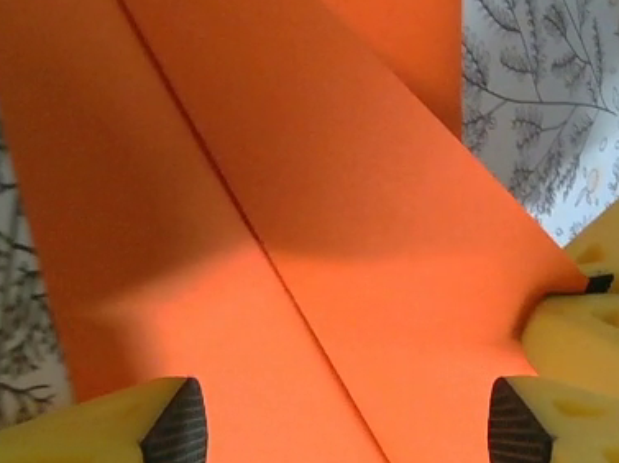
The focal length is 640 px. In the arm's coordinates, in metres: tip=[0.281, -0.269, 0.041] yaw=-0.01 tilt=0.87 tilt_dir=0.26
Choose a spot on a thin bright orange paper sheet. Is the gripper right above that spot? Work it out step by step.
Thin bright orange paper sheet: at (266, 227)
Going straight down, the gripper lands at: (233, 348)
Gap right in the image ≈ 0.007 m
Gap up in the image ≈ 0.021 m
Image right, in the arm's axes = (cos(yaw), sin(yaw)) = (cos(-0.01), sin(-0.01)) = (1.000, -0.010)
Image up, in the arm's axes = (-sin(yaw), cos(yaw)) = (0.010, 1.000)
Move = gap right × image right + gap up × image up = 0.007 × (1.000, -0.010) + 0.021 × (0.010, 1.000) = (0.007, 0.021) m
Goal = tip + move = (0.281, -0.269) + (0.007, 0.021) = (0.288, -0.248) m
Distance to move = √(0.007² + 0.021²) = 0.022 m
Lined up (within 0.02 m)? 0.022 ≥ 0.02, so no
